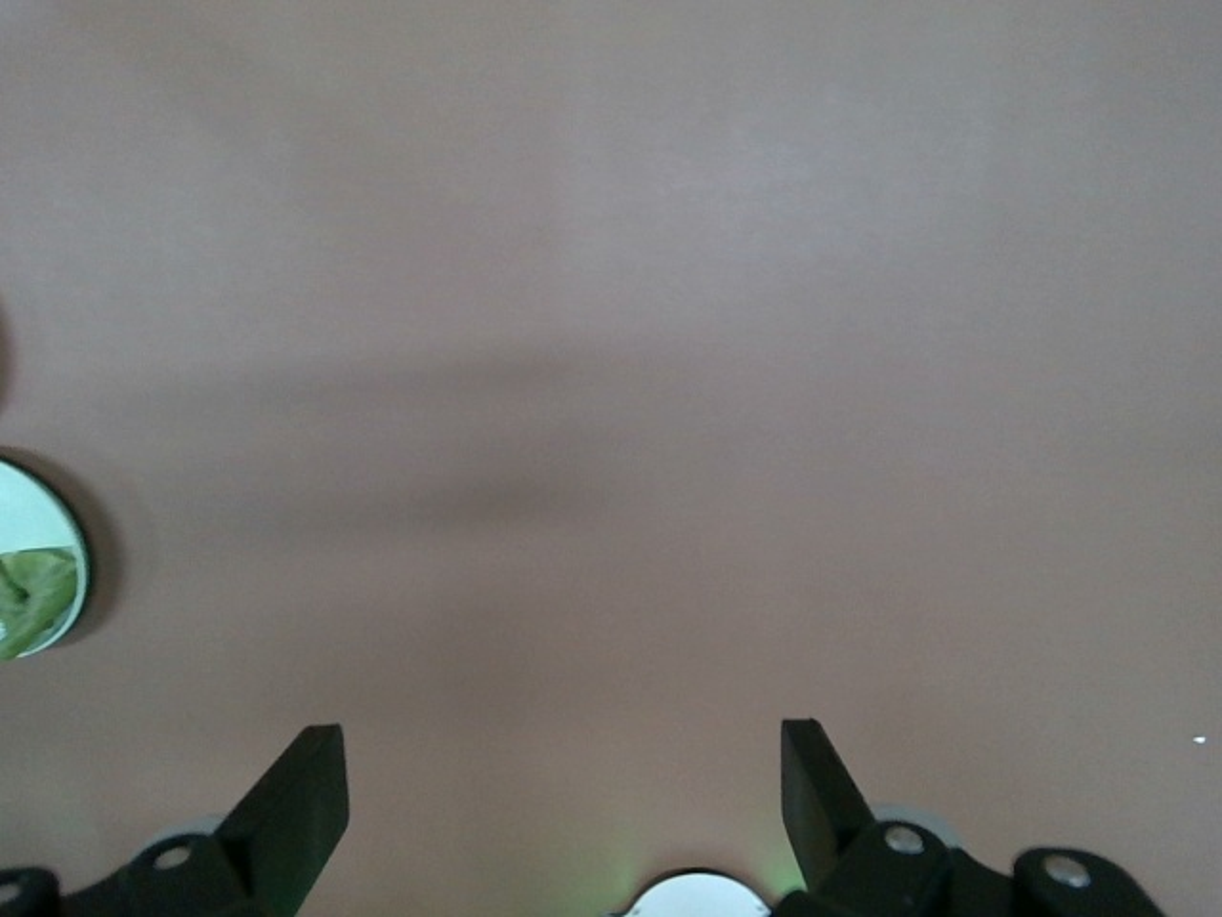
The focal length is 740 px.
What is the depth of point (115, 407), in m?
0.65
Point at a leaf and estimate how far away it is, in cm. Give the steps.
Location: (41, 577)
Edges: (39, 551), (39, 639)
Size in pixels = 639 - 551 = 88 px
Actual size ≈ 8.2 cm
Depth = focal length × actual size / size in pixels = 740 × 8.2 / 88 = 69.0 cm
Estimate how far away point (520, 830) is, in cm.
74.8
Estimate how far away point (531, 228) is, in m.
0.59
